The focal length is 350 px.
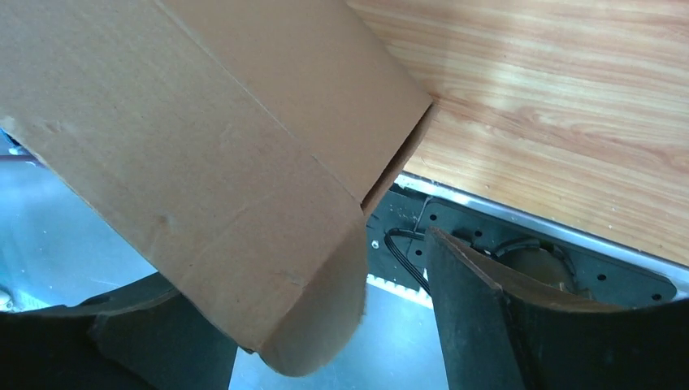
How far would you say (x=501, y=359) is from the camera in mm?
76

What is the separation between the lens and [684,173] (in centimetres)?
24.1

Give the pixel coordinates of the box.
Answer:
[203, 146]

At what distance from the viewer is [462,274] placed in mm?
100

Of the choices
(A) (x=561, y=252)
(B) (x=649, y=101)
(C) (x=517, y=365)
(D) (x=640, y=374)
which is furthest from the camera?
(A) (x=561, y=252)

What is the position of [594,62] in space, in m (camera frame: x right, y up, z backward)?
(0.170, 0.087, -0.232)

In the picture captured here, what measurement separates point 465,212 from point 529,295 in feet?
0.760

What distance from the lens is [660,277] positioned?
10.48 inches

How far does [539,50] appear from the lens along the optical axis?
239 mm

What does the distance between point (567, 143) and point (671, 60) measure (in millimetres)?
73

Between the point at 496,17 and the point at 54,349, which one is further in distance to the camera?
the point at 496,17

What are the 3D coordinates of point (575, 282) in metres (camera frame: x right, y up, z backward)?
(0.187, -0.071, -0.276)

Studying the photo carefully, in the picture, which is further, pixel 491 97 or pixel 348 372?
pixel 348 372

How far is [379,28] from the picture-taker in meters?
0.265

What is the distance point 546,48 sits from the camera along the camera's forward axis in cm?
23.7

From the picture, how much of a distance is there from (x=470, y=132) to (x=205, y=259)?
0.794 feet

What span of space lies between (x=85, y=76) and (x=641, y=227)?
35.0cm

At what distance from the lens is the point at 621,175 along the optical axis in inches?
10.00
